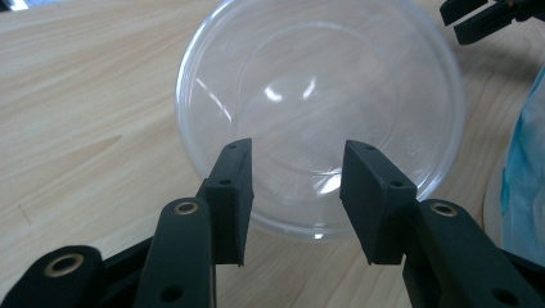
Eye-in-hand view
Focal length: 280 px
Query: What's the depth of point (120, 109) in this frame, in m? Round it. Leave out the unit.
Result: 0.20
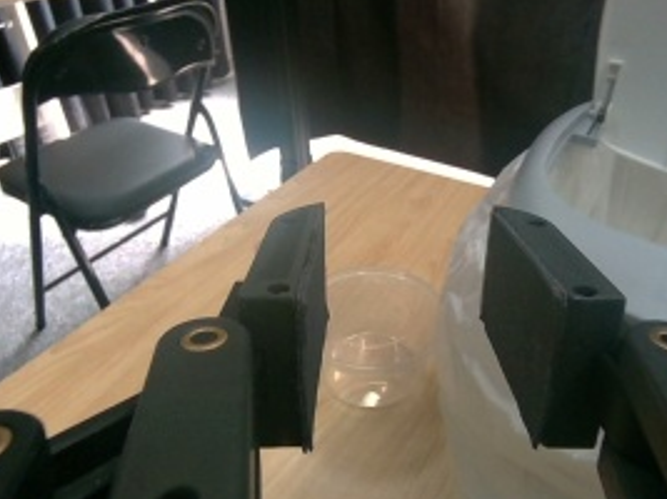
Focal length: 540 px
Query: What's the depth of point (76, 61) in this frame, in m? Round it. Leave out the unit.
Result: 0.90
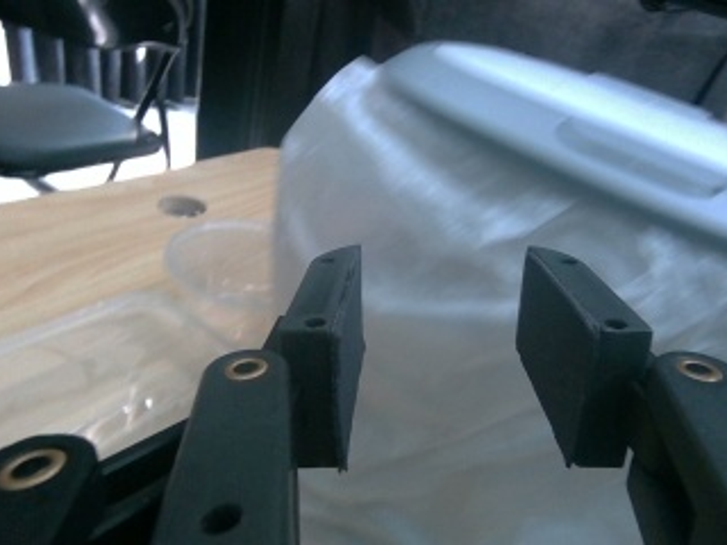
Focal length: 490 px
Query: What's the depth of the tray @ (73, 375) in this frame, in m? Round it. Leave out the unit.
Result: 0.33
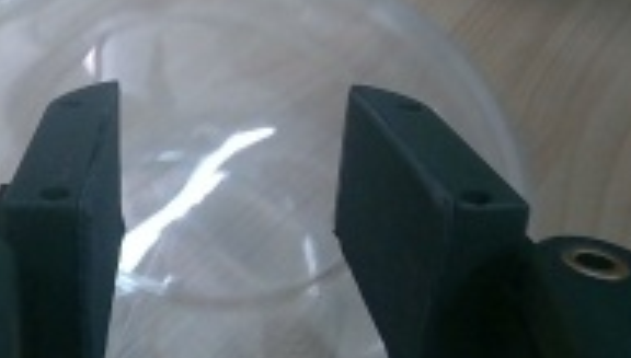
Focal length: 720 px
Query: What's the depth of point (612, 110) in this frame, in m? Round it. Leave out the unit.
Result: 0.26
